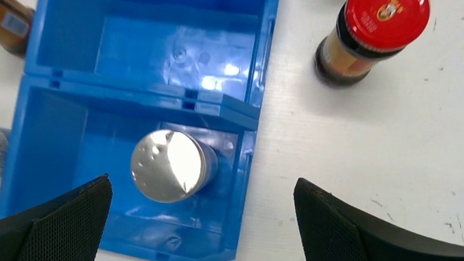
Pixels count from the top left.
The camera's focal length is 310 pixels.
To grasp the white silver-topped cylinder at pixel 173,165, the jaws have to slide left.
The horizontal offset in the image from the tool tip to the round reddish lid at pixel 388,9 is 0.148 m right.
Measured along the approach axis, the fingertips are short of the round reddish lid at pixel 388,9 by 0.167 m.
